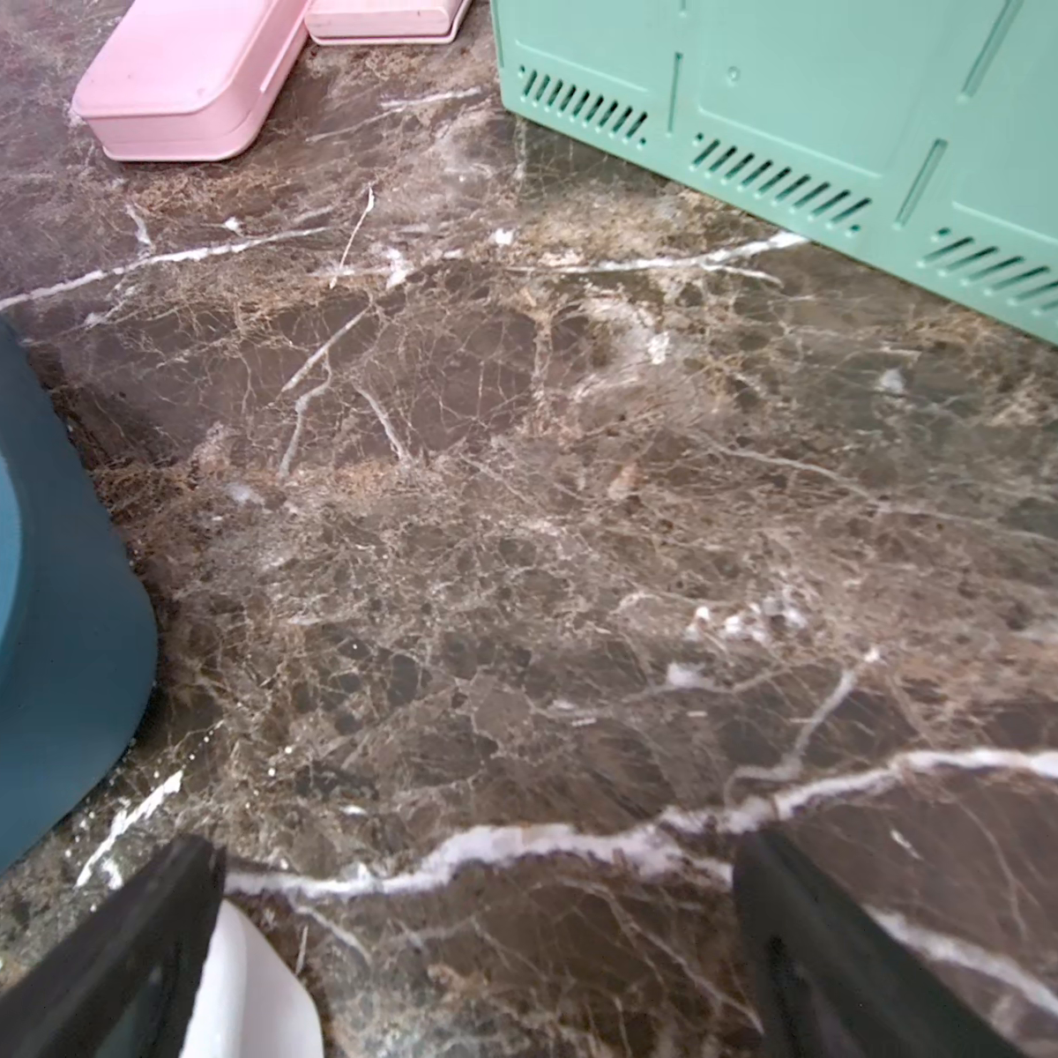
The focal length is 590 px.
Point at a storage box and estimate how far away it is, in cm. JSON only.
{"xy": [176, 93], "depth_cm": 26.2}
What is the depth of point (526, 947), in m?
0.14
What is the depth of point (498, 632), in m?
0.17
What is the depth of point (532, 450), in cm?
19.2
